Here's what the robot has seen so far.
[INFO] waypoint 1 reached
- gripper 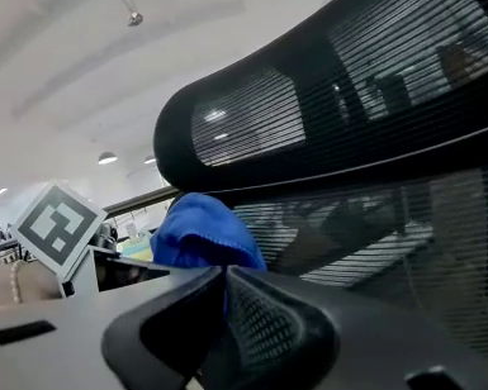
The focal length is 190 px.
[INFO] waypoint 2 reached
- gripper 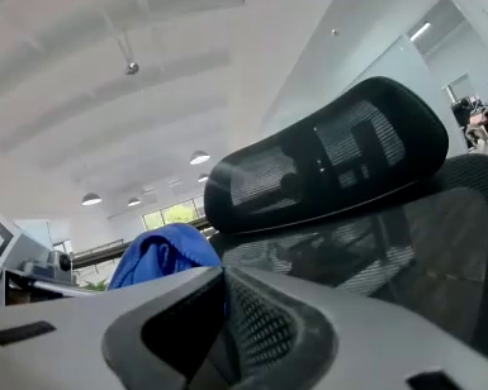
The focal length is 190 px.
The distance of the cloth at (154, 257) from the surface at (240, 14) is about 3.5 m.
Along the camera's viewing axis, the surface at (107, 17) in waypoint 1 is 1.7 m out.
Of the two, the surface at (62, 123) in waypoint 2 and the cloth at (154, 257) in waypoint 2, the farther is the surface at (62, 123) in waypoint 2.
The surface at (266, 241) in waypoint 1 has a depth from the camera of 0.2 m.
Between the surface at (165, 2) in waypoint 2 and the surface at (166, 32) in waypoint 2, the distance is 0.5 m.
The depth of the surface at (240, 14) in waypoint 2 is 2.2 m.
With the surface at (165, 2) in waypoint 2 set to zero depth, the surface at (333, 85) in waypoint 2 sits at 2.0 m.
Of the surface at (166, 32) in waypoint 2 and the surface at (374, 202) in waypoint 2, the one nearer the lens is the surface at (374, 202) in waypoint 2.
